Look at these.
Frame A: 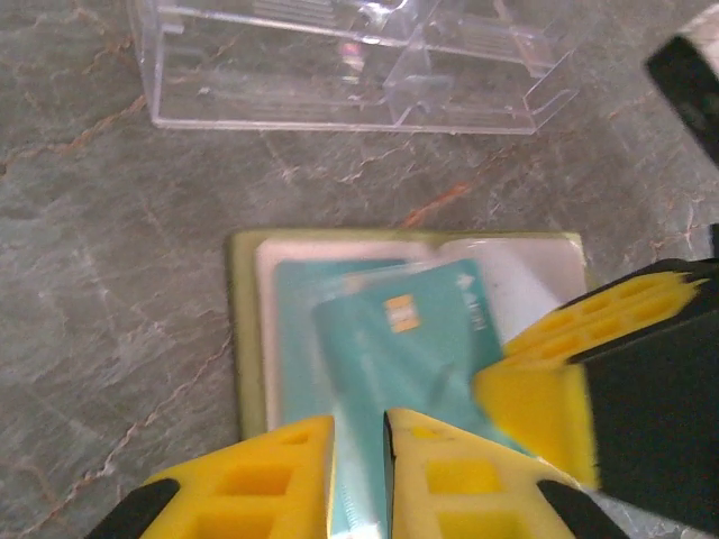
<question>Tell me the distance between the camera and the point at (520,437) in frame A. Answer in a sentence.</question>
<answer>The point at (520,437) in frame A appears at a camera distance of 12.8 cm.</answer>
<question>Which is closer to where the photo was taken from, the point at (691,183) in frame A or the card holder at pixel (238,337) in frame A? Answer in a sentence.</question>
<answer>In the depth comparison of the point at (691,183) in frame A and the card holder at pixel (238,337) in frame A, the closer one is the card holder at pixel (238,337) in frame A.</answer>
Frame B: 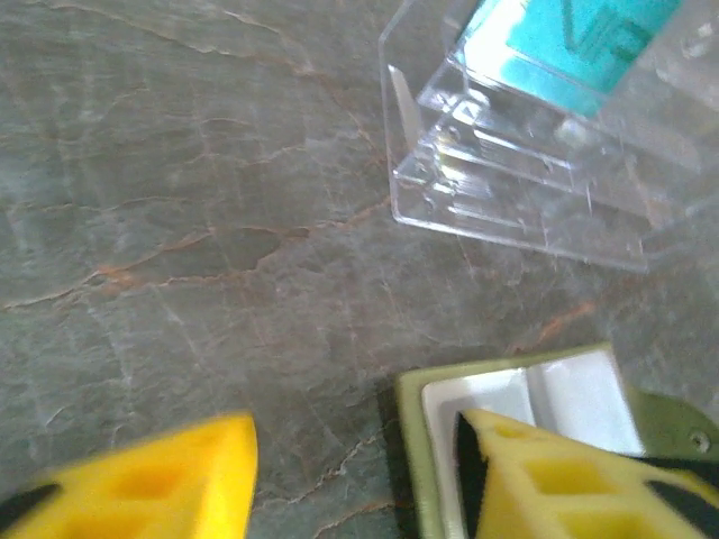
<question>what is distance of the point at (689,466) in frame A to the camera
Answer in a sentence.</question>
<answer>In camera coordinates, the point at (689,466) in frame A has a depth of 10.0 cm.</answer>
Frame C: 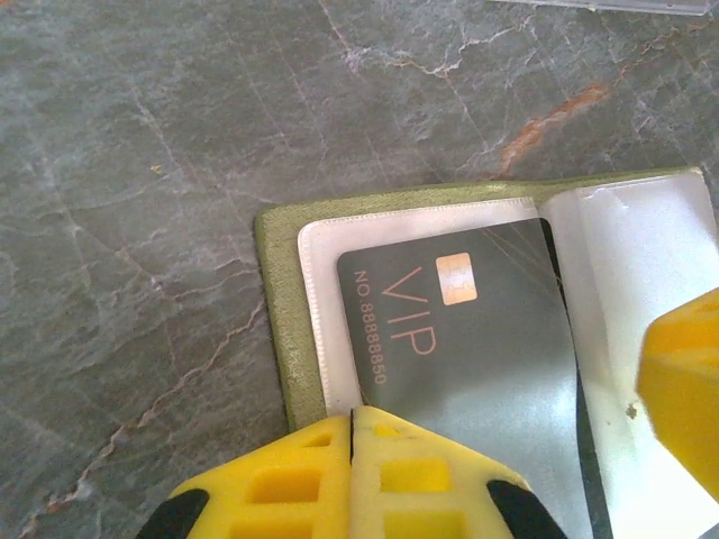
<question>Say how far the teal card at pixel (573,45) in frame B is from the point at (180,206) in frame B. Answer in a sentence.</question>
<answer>Taking depth into account, the teal card at pixel (573,45) in frame B and the point at (180,206) in frame B are 17.1 cm apart.</answer>
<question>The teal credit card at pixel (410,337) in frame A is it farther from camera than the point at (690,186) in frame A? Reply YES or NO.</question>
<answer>NO.</answer>
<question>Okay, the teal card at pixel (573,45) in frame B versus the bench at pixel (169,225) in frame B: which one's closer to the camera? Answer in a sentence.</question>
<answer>Between the teal card at pixel (573,45) in frame B and the bench at pixel (169,225) in frame B, the one that comes first in depth is the bench.</answer>
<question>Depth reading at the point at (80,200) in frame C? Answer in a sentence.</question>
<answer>The estimated depth of the point at (80,200) in frame C from the camera is 8.4 cm.</answer>
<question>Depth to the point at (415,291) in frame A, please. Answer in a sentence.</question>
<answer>The camera sees the point at (415,291) in frame A at a depth of 15.5 cm.</answer>
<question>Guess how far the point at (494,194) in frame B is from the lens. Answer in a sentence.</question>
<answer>The distance from the camera to the point at (494,194) in frame B is 23.3 cm.</answer>
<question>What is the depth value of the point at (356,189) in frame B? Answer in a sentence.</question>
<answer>The point at (356,189) in frame B is at a depth of 19.1 cm.</answer>
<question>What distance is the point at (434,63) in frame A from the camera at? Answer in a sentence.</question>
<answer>The camera depth at the point at (434,63) in frame A is 21.9 cm.</answer>
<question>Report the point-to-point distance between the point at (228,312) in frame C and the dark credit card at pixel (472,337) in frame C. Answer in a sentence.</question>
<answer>The distance of the point at (228,312) in frame C from the dark credit card at pixel (472,337) in frame C is about 5.6 cm.</answer>
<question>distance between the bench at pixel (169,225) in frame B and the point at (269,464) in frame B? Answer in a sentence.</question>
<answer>The vector from the bench at pixel (169,225) in frame B to the point at (269,464) in frame B has a length of 8.5 cm.</answer>
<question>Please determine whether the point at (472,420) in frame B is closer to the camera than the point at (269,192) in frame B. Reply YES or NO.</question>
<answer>YES.</answer>
